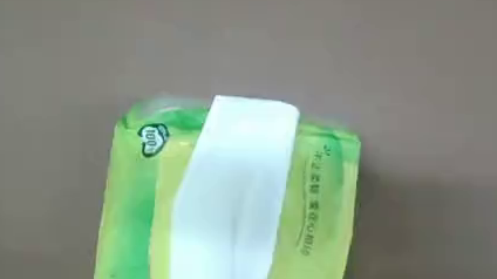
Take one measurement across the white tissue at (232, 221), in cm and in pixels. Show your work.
Real size ≈ 4.1 cm
Edges: (172, 210), (276, 230)
Size in the image = √((276 - 172)² + (230 - 210)²) = 106 px
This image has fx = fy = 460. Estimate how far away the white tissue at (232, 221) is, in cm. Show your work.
Distance = focal length × real size / size in the image = 460 × 4.1 / 106 = 17.8 cm
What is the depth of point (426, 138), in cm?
22.9
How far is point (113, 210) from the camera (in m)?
0.188
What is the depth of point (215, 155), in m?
0.170
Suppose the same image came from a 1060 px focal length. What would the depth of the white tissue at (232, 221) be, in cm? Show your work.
Distance = focal length × real size / size in the image = 1060 × 4.1 / 106 = 41.0 cm
